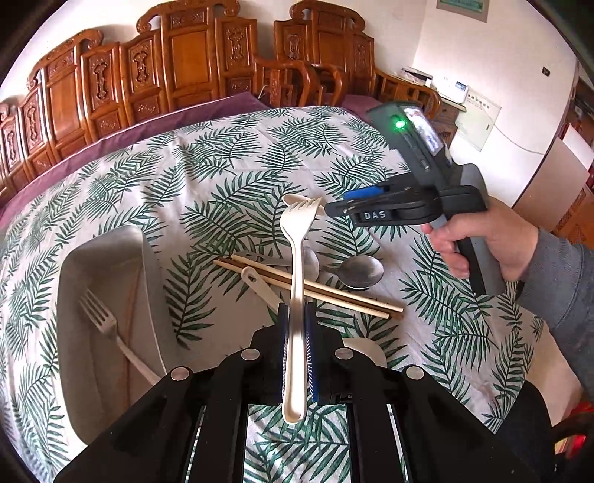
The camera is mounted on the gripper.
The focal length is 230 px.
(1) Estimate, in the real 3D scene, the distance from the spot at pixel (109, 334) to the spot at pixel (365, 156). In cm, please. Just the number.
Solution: 50.3
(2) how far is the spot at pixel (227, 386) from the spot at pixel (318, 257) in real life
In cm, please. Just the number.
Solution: 20.6
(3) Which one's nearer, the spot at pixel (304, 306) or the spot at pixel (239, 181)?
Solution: spot at pixel (304, 306)
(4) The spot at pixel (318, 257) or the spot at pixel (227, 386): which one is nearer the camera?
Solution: spot at pixel (227, 386)
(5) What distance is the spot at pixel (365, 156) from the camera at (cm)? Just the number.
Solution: 41.8
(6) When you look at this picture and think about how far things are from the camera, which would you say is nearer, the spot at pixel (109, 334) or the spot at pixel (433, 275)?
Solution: spot at pixel (109, 334)
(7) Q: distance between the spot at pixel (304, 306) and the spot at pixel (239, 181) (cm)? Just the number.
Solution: 26.5
